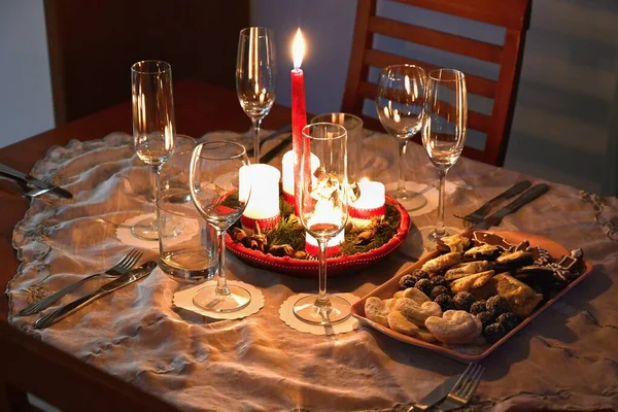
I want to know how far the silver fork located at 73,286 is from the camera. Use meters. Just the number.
1.77
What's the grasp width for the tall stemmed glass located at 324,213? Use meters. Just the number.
0.05
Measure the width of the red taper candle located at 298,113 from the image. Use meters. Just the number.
0.02
